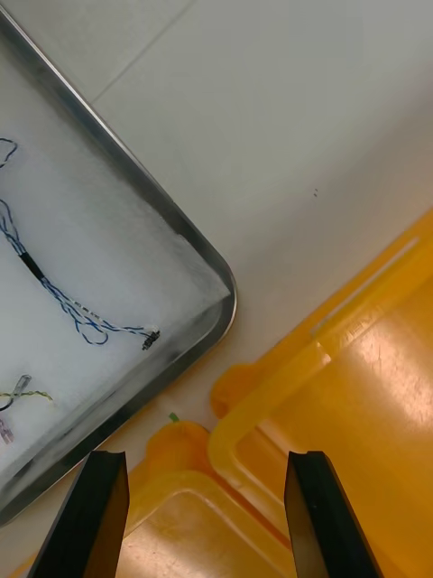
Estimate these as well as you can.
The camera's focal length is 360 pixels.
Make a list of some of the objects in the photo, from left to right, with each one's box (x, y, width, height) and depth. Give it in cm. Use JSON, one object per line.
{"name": "metal tray", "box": [0, 5, 236, 520], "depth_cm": 23.5}
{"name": "blue and white cable", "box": [0, 137, 160, 213], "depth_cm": 24.2}
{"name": "yellow and black wire", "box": [0, 375, 53, 37], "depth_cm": 24.5}
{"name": "orange plastic bin", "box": [116, 422, 180, 156], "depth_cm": 28.1}
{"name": "orange plastic bin", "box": [208, 212, 225, 366], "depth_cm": 27.0}

